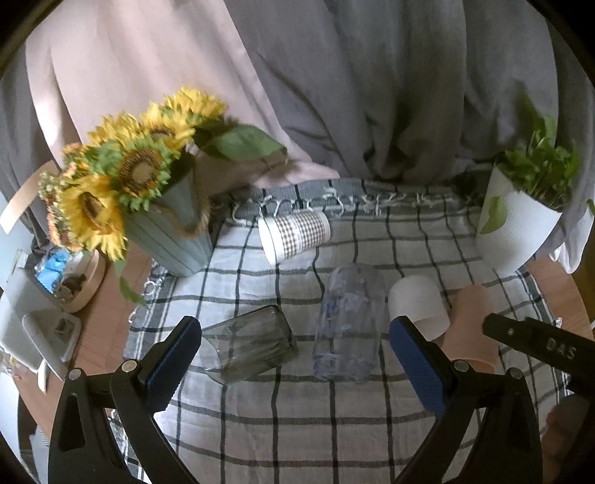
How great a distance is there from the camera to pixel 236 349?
0.675 ft

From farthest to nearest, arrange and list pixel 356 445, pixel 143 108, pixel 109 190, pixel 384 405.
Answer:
pixel 143 108 > pixel 384 405 > pixel 356 445 > pixel 109 190

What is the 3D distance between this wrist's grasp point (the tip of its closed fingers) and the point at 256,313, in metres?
0.11

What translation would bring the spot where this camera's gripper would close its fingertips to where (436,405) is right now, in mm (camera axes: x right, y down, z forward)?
(49, 18, -76)

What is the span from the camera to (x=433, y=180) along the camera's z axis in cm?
36.2

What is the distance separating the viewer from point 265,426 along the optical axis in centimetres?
19.6

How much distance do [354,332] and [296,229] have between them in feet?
0.55

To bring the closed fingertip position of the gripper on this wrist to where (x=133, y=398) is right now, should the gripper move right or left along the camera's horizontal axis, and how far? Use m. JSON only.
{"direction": "left", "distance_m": 0.049}

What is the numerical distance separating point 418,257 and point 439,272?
0.140 ft

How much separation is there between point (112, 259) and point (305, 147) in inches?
15.12

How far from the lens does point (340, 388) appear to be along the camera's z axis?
0.22 m

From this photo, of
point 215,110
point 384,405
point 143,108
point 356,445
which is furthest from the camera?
point 143,108

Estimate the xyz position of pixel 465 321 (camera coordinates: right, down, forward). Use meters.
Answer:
(0.183, 0.074, 0.187)

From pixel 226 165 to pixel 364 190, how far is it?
0.827ft

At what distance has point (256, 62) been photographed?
0.946ft

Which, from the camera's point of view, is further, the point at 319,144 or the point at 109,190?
the point at 319,144

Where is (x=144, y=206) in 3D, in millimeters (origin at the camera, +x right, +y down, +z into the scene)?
(-132, -41, 167)

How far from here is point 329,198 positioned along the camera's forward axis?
394 millimetres

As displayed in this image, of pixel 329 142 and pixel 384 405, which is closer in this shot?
pixel 384 405

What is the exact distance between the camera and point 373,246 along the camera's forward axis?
346 millimetres

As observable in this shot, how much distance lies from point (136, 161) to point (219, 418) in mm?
286

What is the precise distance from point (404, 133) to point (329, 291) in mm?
286

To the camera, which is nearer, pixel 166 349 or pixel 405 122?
pixel 166 349

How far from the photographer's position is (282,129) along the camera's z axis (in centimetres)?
39.5

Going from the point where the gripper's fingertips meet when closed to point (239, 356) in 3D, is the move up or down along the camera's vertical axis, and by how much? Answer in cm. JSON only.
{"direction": "down", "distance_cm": 6.5}

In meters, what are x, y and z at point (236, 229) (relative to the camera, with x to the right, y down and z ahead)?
(-0.109, -0.044, 0.417)

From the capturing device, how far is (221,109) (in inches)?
9.57
